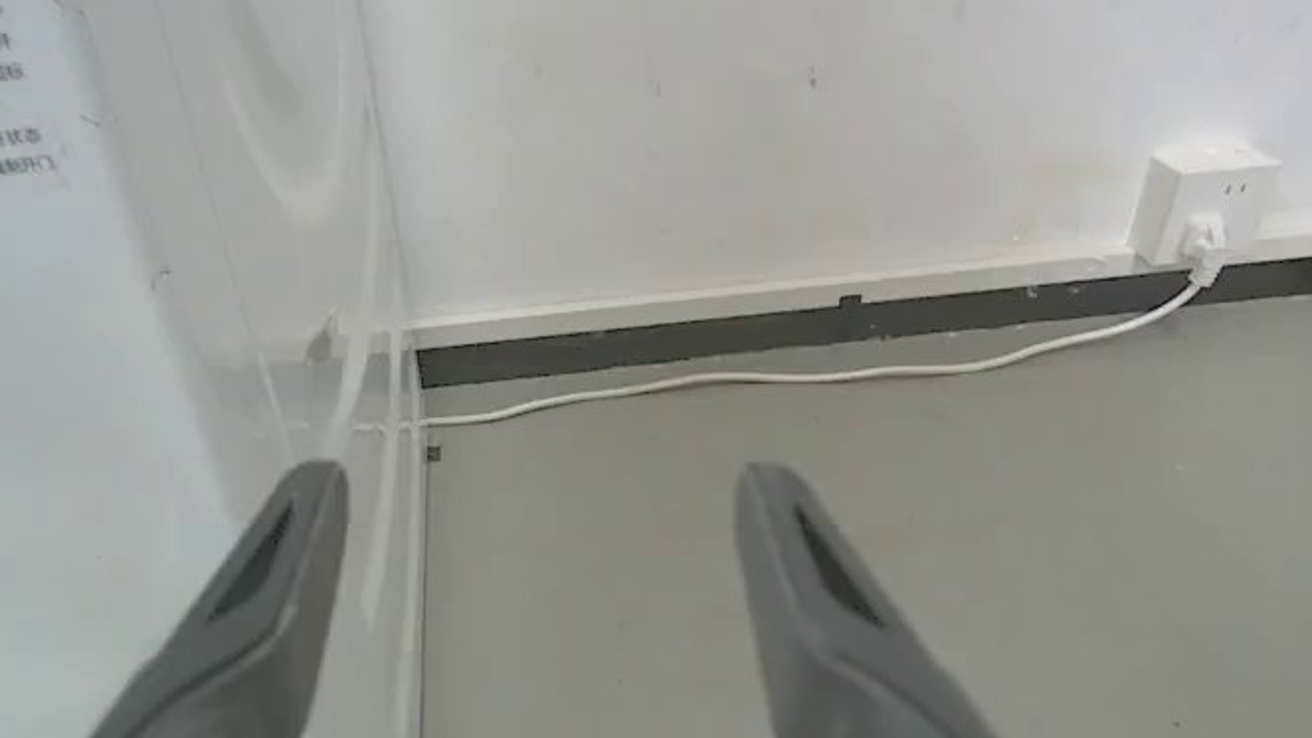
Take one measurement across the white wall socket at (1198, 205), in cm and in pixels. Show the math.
True size ≈ 11.1 cm
Opposite edges: (1138, 205), (1273, 205)
Apparent size = 1273 - 1138 = 135 px
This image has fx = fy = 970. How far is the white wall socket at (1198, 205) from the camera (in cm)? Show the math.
Depth = focal length × true size / apparent size = 970 × 11.1 / 135 = 79.8 cm
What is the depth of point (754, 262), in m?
0.851
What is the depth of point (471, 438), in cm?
85.6
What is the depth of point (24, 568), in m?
0.290
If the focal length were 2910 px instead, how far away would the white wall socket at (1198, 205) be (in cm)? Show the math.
Depth = focal length × true size / apparent size = 2910 × 11.1 / 135 = 239.3 cm
